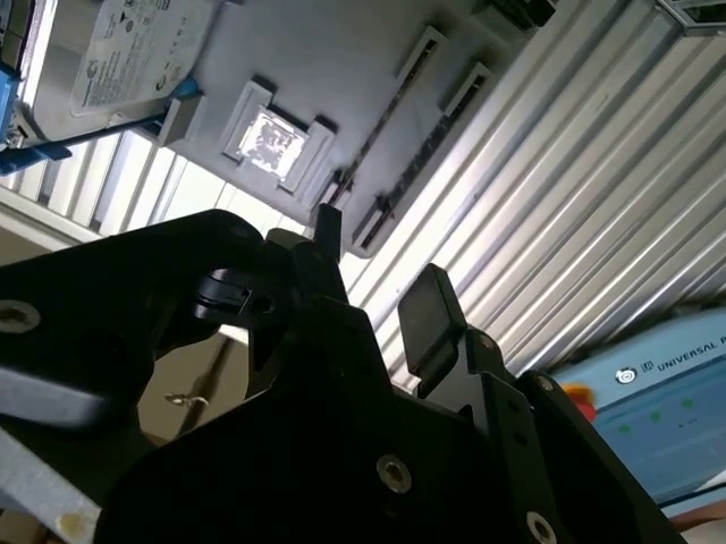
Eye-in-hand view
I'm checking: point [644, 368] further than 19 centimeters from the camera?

Yes

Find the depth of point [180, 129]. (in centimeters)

29.3

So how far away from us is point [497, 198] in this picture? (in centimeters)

33.3

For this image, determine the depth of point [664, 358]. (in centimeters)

35.7

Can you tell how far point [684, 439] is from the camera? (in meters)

0.402

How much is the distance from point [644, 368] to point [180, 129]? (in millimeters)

395

